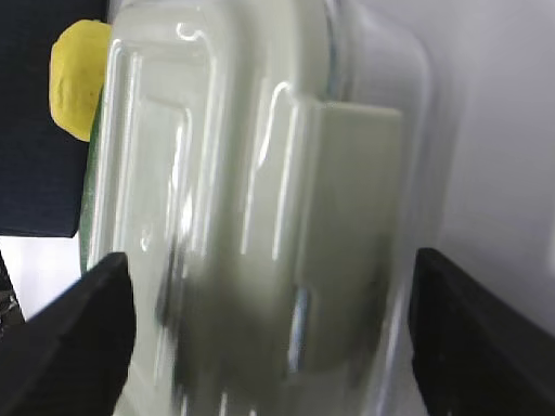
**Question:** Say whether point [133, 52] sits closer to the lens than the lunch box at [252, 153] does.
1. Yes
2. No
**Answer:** 2.

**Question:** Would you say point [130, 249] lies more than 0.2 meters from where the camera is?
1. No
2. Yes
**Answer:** 1.

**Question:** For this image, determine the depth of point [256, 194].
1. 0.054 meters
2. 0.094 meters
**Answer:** 2.

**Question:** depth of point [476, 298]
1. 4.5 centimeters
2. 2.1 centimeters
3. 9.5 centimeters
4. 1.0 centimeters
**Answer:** 3.

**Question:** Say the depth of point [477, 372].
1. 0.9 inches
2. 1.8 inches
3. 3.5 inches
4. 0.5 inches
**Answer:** 3.

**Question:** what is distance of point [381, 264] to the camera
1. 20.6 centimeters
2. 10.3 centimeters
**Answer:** 2.

